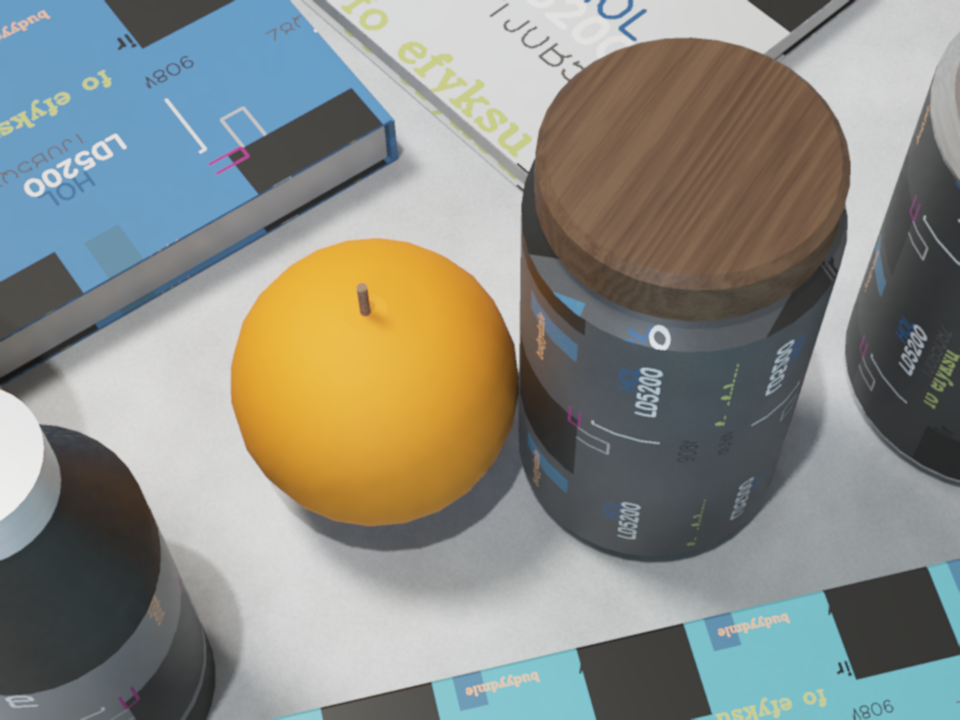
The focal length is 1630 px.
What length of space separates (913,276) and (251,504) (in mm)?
173

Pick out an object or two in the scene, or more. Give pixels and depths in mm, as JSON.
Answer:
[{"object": "jar", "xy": [673, 287], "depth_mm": 301}]

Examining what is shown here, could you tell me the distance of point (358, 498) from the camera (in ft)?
1.229

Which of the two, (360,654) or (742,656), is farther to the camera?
(360,654)

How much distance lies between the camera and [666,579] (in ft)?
1.327

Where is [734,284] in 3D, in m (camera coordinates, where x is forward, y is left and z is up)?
(0.301, -0.047, 0.014)

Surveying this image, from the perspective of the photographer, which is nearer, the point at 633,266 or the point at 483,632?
the point at 633,266

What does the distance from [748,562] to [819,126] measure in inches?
5.16

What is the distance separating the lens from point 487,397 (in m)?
0.376

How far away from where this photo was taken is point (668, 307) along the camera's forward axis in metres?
0.307

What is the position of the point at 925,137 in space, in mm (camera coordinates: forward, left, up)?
(347, -95, 47)

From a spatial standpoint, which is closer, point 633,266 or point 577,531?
point 633,266

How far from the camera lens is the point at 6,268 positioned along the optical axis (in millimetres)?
431

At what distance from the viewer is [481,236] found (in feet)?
1.499

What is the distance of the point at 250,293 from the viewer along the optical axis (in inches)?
17.65

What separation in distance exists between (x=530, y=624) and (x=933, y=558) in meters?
0.102

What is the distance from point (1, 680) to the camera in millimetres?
310

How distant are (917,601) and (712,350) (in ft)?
0.243
